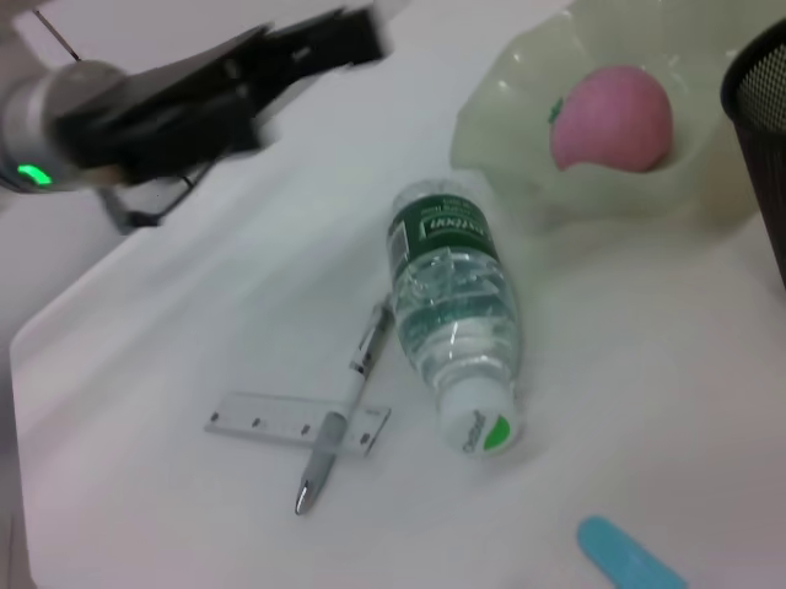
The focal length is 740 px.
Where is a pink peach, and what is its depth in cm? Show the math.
Location: (610, 117)
Edge pixels: (553, 119), (672, 119)
Apparent size = 672 - 553 = 119 px
Real size ≈ 6.2 cm
Distance = focal length × real size / apparent size = 740 × 6.2 / 119 = 38.6 cm
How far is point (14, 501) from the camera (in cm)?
81.7
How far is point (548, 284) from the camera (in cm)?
39.8
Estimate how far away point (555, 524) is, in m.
0.295
